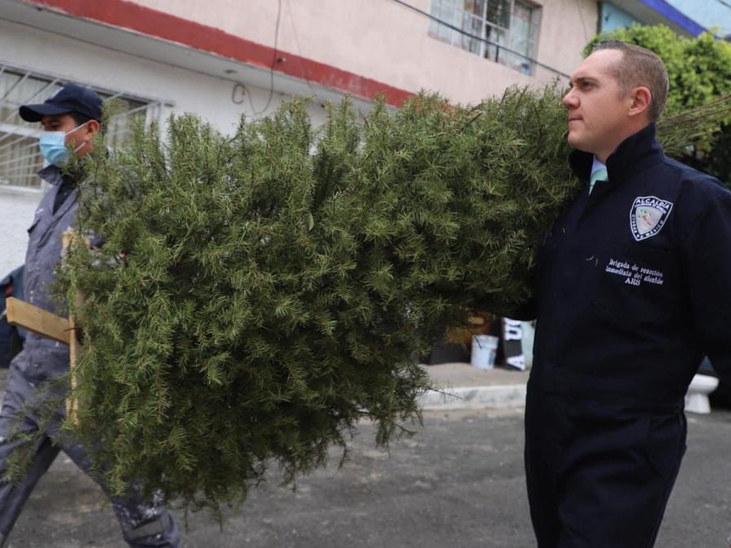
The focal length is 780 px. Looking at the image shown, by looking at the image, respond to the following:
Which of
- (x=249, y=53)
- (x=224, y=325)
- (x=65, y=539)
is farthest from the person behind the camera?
(x=249, y=53)

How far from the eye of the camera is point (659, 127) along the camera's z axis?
2492 millimetres

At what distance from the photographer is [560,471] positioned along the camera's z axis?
6.36 feet

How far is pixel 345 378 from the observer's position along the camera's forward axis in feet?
6.81

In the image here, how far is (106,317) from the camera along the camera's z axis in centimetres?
202

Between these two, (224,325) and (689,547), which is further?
(689,547)

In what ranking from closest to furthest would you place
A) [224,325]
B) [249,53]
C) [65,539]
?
1. [224,325]
2. [65,539]
3. [249,53]

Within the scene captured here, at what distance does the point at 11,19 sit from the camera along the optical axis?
6957mm

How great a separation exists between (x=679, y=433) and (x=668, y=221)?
531mm

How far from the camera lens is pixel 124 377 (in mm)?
1924

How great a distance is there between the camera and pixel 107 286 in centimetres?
208

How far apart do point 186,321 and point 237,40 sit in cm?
662

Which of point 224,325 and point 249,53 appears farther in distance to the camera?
point 249,53

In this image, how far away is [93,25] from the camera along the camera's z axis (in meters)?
6.97

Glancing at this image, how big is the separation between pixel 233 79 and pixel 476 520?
582 cm

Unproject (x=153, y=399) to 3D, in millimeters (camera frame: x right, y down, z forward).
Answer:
(-513, 304, 1931)

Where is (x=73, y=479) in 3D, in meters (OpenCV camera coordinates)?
(-1.70, 1.20, 4.65)

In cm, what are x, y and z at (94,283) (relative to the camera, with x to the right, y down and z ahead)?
(-71, 3, 210)

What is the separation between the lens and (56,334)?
8.15ft

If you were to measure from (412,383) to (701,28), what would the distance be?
43.5 ft

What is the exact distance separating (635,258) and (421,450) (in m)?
4.22

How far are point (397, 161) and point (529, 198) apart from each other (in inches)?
15.7

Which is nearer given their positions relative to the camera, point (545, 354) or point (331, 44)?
point (545, 354)
